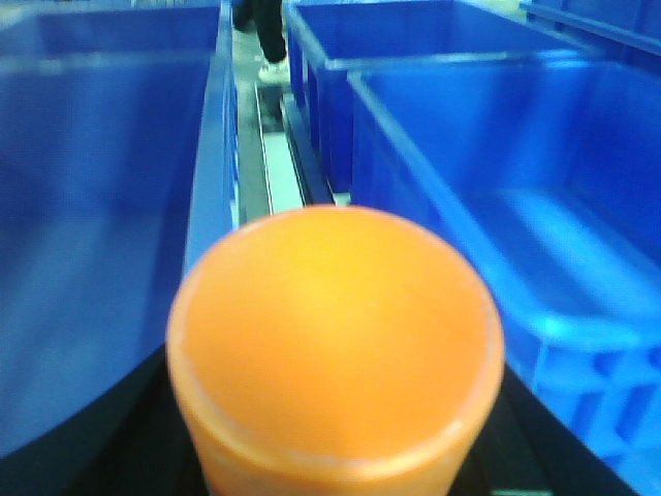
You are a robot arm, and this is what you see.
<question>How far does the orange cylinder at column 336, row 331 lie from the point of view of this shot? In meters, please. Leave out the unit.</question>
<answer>0.074</answer>
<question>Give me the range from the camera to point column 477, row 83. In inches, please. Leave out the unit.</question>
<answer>22.2</answer>
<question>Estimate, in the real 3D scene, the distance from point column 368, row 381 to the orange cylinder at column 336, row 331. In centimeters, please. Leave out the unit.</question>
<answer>0.9</answer>
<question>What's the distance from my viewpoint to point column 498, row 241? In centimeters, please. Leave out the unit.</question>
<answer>55.6</answer>
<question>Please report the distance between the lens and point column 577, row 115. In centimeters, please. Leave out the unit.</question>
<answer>60.2</answer>
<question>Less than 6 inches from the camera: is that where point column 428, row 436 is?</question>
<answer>Yes.</answer>
